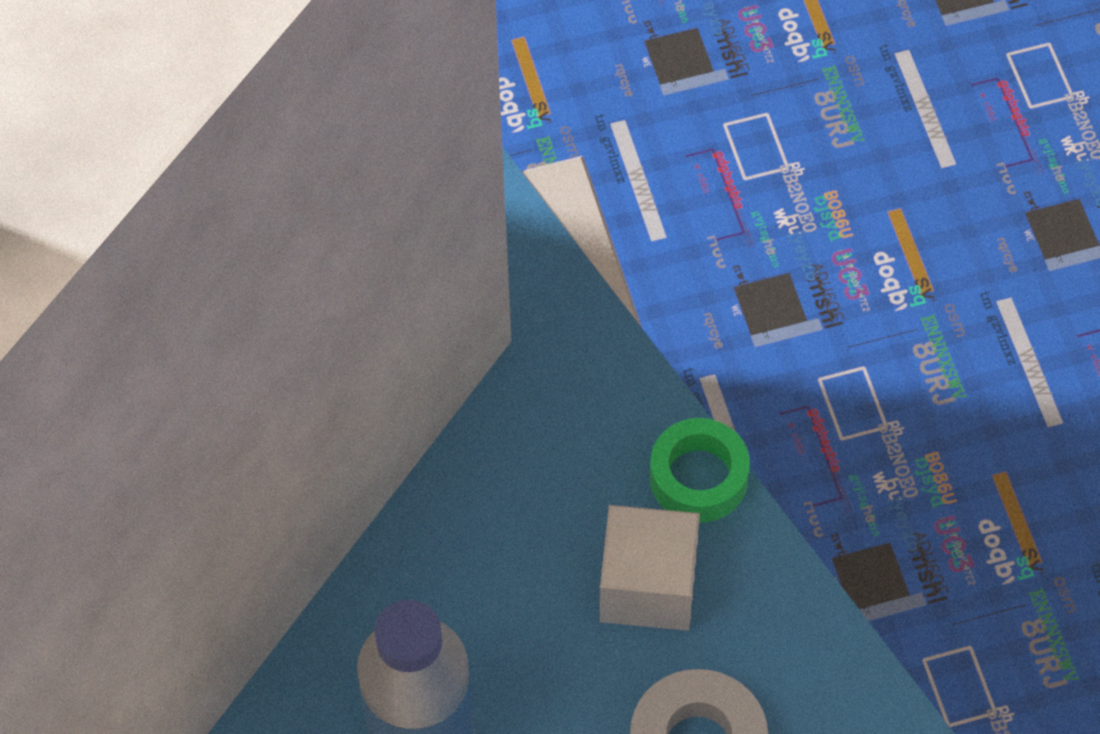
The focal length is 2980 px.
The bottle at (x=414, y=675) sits 1.35 metres from the camera.
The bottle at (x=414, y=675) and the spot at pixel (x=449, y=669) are 0.02 metres apart.
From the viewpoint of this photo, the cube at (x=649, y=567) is 1.45 metres away.
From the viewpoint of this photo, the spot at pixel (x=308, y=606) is 1.49 metres away.
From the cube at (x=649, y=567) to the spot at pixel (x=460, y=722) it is 0.13 metres.
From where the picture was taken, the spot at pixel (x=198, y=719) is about 1.44 metres away.
